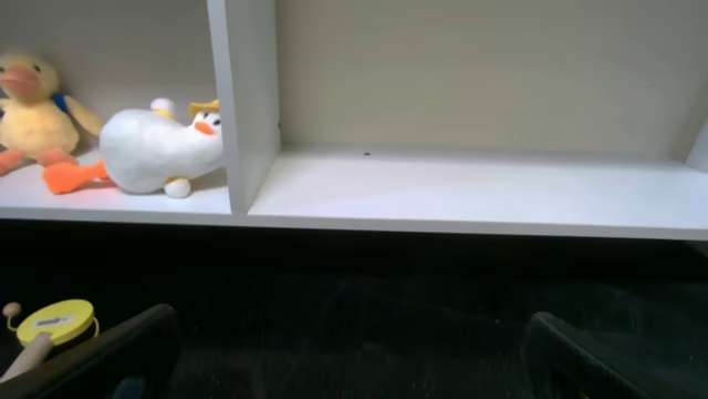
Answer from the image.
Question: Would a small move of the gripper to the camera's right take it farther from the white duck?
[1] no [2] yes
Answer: [2]

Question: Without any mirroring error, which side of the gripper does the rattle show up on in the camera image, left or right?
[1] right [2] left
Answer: [2]

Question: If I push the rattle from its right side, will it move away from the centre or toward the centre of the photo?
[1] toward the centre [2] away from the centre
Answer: [2]

